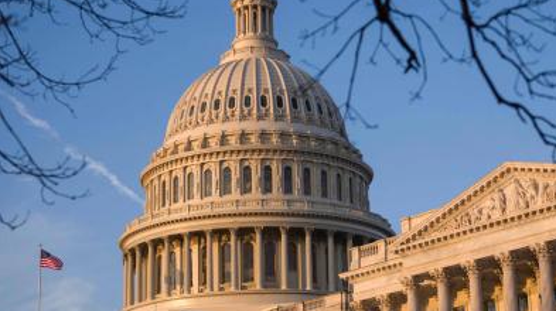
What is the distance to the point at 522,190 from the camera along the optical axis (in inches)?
2737

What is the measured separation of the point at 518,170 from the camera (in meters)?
69.4

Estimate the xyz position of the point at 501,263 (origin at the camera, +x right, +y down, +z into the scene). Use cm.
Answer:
(1212, 587, 7045)

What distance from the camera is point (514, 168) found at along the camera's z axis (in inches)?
2738

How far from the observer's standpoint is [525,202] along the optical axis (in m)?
69.1

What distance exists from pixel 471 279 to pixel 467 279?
9.89ft

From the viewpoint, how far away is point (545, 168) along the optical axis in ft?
222

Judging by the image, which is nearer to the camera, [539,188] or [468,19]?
[468,19]

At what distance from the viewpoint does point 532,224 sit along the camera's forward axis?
225 feet

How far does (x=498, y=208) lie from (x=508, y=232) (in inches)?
58.6

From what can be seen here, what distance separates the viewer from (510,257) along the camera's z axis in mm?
69872

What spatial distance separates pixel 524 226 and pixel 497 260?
3.09 metres

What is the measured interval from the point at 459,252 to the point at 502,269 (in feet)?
12.2

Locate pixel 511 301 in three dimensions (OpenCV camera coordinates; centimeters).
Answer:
(1250, 785, 6957)

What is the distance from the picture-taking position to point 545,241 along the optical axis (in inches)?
2660

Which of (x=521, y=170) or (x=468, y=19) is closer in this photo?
(x=468, y=19)

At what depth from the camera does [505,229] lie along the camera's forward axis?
70.4 metres

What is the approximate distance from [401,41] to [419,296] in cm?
6638

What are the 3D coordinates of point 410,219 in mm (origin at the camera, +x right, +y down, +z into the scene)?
(8066, 3906, 78965)

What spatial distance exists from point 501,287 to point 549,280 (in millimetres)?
8695
